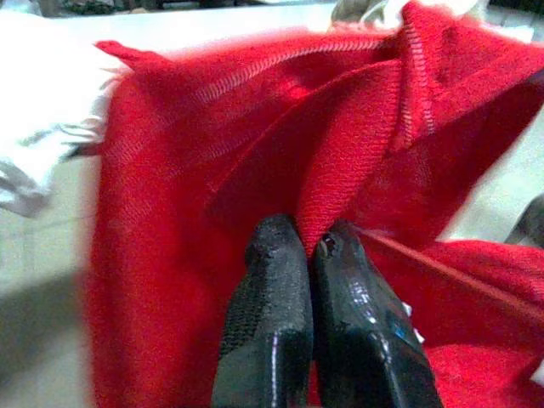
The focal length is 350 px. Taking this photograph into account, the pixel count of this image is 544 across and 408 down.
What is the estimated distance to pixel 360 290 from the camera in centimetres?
6.3

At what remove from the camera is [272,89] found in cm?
10.3

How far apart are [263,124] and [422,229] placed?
0.078 m

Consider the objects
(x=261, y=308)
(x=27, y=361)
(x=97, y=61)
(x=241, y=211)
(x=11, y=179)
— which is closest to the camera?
(x=261, y=308)

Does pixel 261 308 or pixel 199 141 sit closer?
pixel 261 308

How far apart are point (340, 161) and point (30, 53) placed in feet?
1.890

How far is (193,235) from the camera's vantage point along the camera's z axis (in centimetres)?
11.7

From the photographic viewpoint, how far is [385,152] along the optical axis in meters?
0.086

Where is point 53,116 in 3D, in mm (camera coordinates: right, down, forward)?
(-246, -99, 381)

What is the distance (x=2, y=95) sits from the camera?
378mm

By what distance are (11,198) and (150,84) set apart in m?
0.357

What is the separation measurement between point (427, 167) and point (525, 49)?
42 mm

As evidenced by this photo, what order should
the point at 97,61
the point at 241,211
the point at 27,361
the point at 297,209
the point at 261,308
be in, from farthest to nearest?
the point at 27,361, the point at 97,61, the point at 241,211, the point at 297,209, the point at 261,308

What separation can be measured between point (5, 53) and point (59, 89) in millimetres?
147

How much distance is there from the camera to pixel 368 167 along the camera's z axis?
0.273 ft

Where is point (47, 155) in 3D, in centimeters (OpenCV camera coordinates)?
(-24.7, -5.4, 37.3)

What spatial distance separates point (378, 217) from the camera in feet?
0.427

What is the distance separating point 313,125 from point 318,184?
0.019 meters

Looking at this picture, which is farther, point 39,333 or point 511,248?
point 39,333

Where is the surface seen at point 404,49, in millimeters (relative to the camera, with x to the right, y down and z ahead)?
(34, -40, 88)

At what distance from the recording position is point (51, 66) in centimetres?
46.0

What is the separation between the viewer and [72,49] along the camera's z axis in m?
0.520

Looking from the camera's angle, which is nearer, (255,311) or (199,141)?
(255,311)
